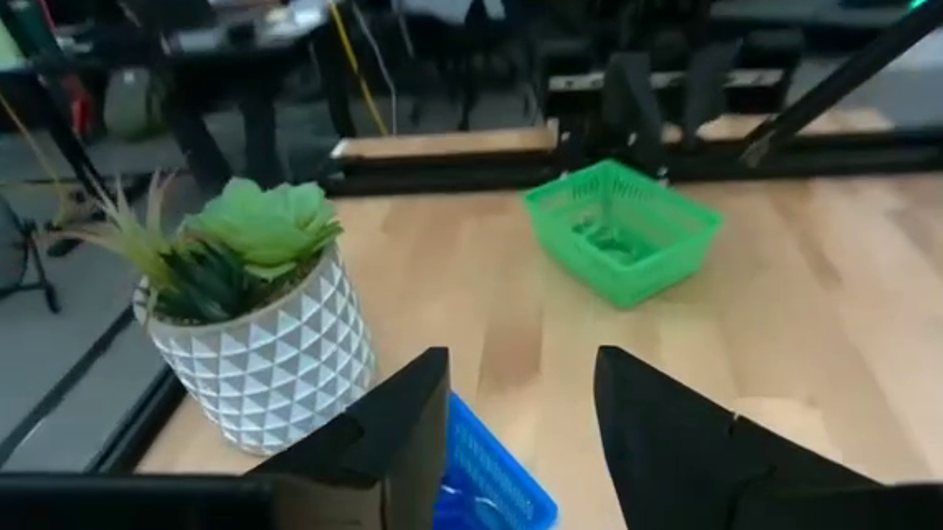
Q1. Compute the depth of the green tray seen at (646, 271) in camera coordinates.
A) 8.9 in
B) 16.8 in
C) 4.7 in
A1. B)

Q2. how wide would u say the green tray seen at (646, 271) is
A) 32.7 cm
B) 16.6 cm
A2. B)

